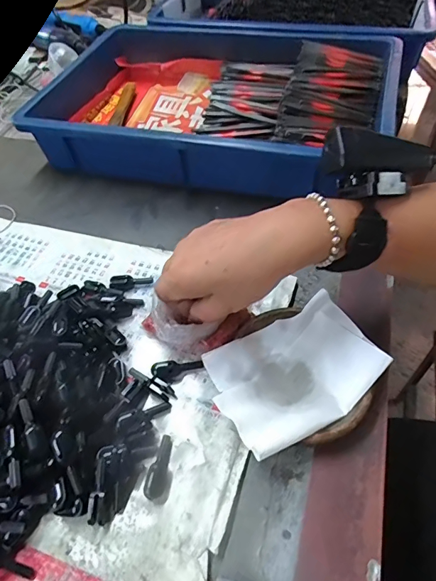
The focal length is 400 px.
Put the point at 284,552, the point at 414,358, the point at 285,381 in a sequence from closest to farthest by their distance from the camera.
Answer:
the point at 284,552, the point at 285,381, the point at 414,358

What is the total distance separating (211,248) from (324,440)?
156 mm

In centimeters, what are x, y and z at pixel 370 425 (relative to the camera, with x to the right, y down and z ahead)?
(11.3, 10.1, 29.8)

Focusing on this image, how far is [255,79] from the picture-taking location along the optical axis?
1.859ft

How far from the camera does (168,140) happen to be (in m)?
0.43

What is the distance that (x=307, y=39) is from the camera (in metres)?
0.55

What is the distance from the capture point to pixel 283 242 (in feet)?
0.88

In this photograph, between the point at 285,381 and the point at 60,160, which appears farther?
the point at 60,160

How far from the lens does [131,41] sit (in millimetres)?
647

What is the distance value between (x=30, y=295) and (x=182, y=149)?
0.22 m

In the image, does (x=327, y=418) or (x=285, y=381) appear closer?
(x=327, y=418)

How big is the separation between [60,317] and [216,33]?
51.5cm

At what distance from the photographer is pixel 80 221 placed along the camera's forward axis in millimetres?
469

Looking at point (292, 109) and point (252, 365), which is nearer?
point (252, 365)

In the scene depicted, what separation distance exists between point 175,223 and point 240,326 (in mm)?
175

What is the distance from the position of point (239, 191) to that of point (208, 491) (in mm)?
320

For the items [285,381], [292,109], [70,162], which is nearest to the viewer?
[285,381]

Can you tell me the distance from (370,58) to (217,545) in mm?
584

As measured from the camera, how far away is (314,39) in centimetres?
55.5

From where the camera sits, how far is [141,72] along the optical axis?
0.68 m

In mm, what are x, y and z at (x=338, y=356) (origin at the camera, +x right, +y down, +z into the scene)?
(96, 53, 321)

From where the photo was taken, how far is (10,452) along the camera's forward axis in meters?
0.27

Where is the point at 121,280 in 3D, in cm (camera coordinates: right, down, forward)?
(-9.7, -1.0, 40.1)
